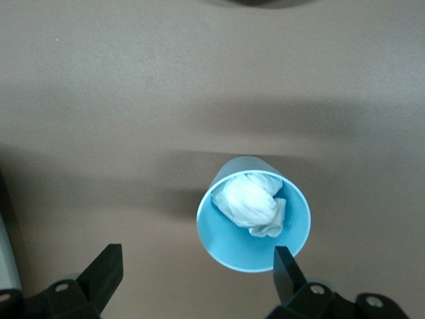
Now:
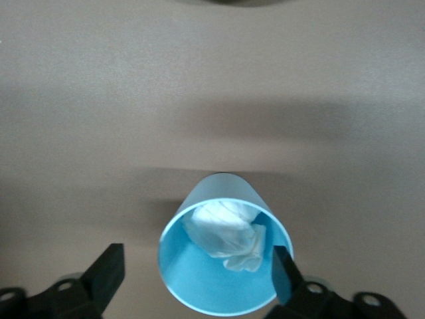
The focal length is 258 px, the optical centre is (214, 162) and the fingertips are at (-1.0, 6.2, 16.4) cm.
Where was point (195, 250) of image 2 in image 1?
[224, 220]
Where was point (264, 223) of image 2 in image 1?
[284, 197]
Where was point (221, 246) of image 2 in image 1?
[247, 216]
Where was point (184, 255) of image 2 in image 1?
[215, 224]
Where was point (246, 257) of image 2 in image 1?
[268, 226]
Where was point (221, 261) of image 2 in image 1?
[247, 229]
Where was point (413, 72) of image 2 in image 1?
[420, 67]
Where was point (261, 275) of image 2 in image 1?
[282, 240]
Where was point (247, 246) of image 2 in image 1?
[269, 216]
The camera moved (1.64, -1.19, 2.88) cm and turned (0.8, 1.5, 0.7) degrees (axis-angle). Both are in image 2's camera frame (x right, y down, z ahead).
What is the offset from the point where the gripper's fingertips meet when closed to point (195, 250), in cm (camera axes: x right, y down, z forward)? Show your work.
Same point in image 1: (224, 220)
Lens distortion: small
With the camera's turn undone = (224, 220) rotated by (-0.8, -1.5, -0.7) degrees = (218, 224)
Parallax in y = 224 - 250 = -26 px
Pixels from centre = 224 - 162 = 62 px
Depth = (focal length · move down - pixels from centre · move ahead) / parallax = (258 · (-1.19) - 62 · 2.88) / (-26) = (-307.02 - 178.56) / (-26) = -485.58 / (-26) = 18.7 cm
Right of the camera = (x - centre x) · depth / focal length = (195 - 214) · 18.7 / 258 = -1.4 cm
Down from the camera = (y - centre y) · depth / focal length = (250 - 162) · 18.7 / 258 = 6.4 cm
From the fingertips = (right, down, depth) - fingertips = (-1.4, 6.4, 18.7) - (-1.0, 6.2, 16.4) = (-0.4, 0.2, 2.3) cm
If I closed now, would that point be between the fingertips? no
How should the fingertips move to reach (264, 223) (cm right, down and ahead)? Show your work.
Same point in image 1: (284, 197)
Lens distortion: small
With the camera's turn undone = (284, 197) rotated by (-0.8, -1.5, -0.7) degrees = (277, 200)
Parallax in y = 200 - 223 = -23 px
Pixels from centre = 200 - 162 = 38 px
Depth = (focal length · move down - pixels from centre · move ahead) / parallax = (258 · (-1.19) - 38 · 2.88) / (-23) = (-307.02 - 109.44) / (-23) = -416.46 / (-23) = 18.1 cm
Right of the camera = (x - centre x) · depth / focal length = (264 - 214) · 18.1 / 258 = 3.5 cm
Down from the camera = (y - centre y) · depth / focal length = (223 - 162) · 18.1 / 258 = 4.3 cm
From the fingertips = (right, down, depth) - fingertips = (3.5, 4.3, 18.1) - (-1.0, 6.2, 16.4) = (4.5, -1.9, 1.7) cm
If I closed now, would that point be between the fingertips? no
